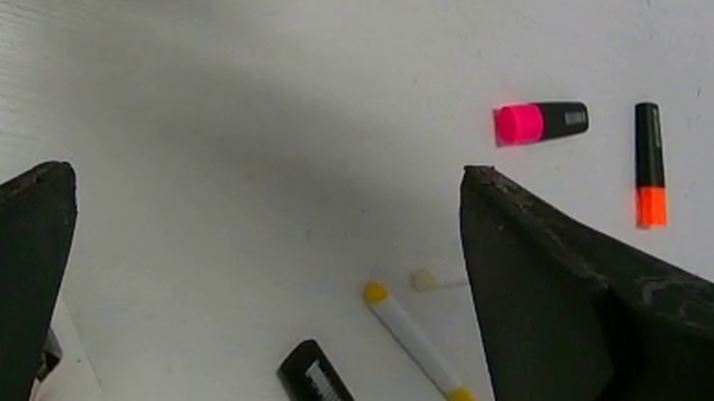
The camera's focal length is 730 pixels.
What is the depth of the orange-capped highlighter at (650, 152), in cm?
61.7
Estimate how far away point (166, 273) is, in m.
0.325
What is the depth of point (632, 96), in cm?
61.9
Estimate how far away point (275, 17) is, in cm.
37.7
